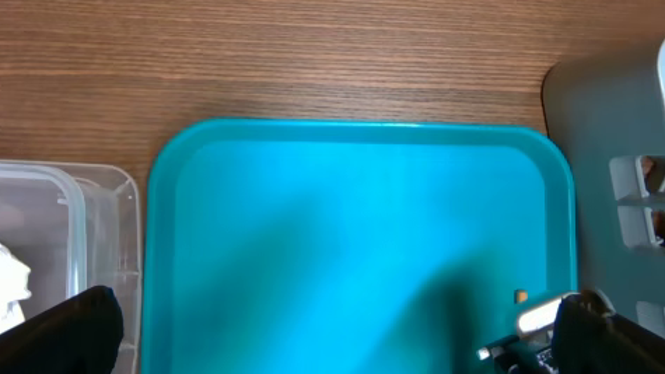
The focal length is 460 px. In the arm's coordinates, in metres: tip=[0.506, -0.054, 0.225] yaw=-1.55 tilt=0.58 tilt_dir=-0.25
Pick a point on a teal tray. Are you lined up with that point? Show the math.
Teal tray: at (352, 236)
Where the gripper would land: (279, 229)
Error right in the picture ~ 0.051 m
Error up in the picture ~ -0.004 m
Picture right, in the arm's axes = (cos(yaw), sin(yaw)) = (cos(-1.55), sin(-1.55)) = (0.021, -1.000)
Picture up, in the arm's axes = (-sin(yaw), cos(yaw)) = (1.000, 0.021)
Move = error right * picture right + error up * picture up = 0.051 * (0.021, -1.000) + (-0.004) * (1.000, 0.021) = (-0.003, -0.051) m
Target = tip + move = (0.506, -0.054) + (-0.003, -0.051) = (0.503, -0.105) m
Distance to move = sqrt((-0.003)**2 + (-0.051)**2) = 0.051 m
Lined up (within 0.02 m)? 0.051 >= 0.02, so no
